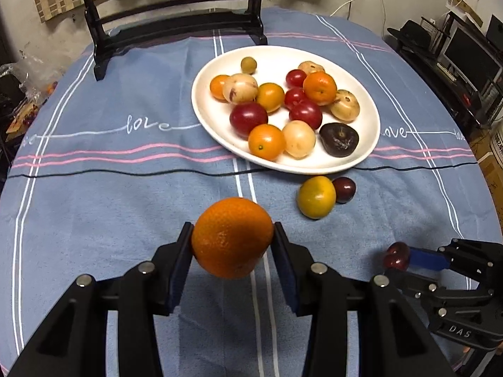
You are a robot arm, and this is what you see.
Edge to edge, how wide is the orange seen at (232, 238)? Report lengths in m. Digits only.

0.037

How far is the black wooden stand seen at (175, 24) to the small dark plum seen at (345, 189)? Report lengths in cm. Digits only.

43.3

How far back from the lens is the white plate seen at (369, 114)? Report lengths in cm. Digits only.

25.0

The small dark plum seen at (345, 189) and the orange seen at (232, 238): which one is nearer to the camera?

orange

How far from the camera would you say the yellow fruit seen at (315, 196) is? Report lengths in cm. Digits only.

18.6

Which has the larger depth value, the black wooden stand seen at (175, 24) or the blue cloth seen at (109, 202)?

black wooden stand

